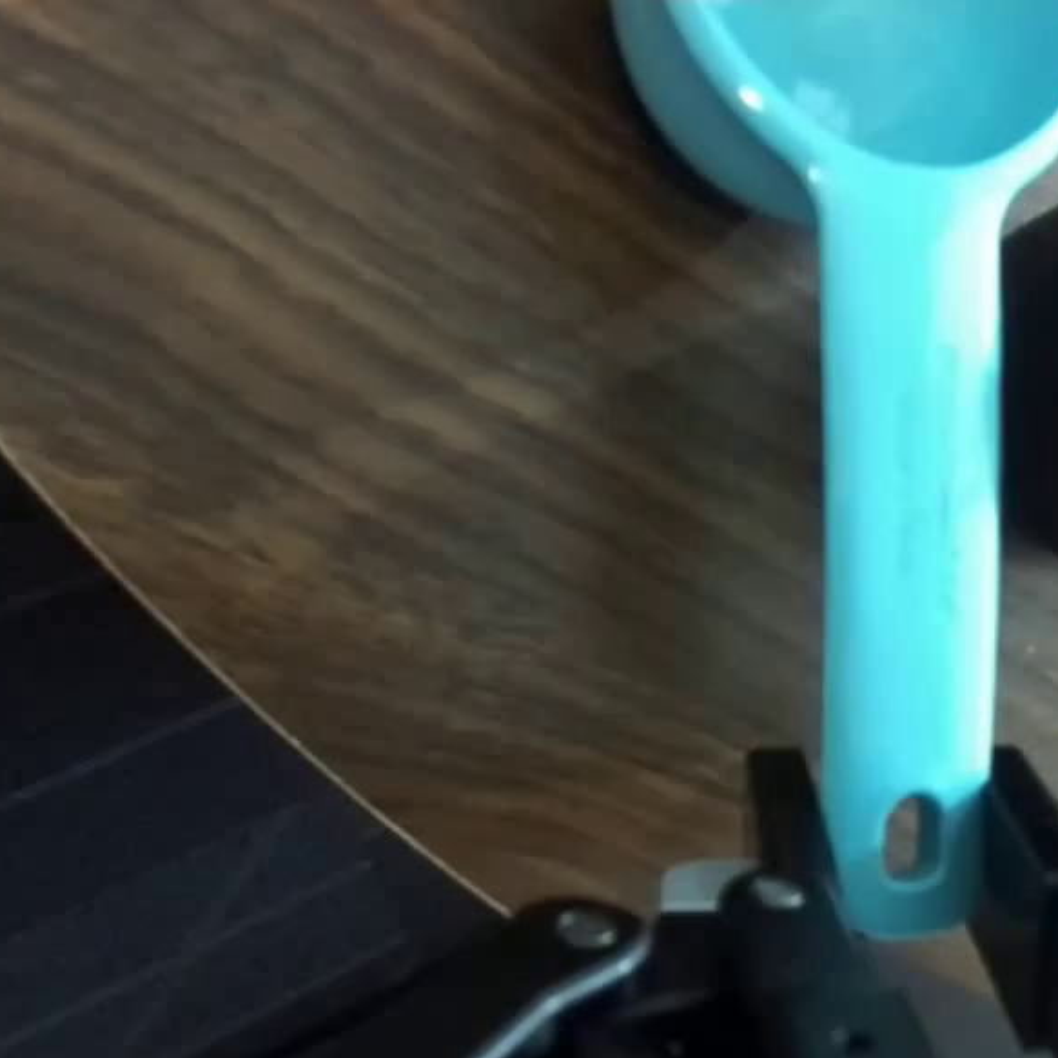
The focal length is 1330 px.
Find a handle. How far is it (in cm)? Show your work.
Position in the image: (908, 229)
Edges: (912, 178), (912, 933)
Apparent size = 933 - 178 = 755 px
True size ≈ 8.5 cm
Depth = focal length × true size / apparent size = 1330 × 8.5 / 755 = 15.0 cm
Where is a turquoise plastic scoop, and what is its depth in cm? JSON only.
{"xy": [868, 115], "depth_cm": 16.0}
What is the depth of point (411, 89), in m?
0.165
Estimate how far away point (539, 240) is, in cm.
17.3
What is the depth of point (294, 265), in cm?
16.1
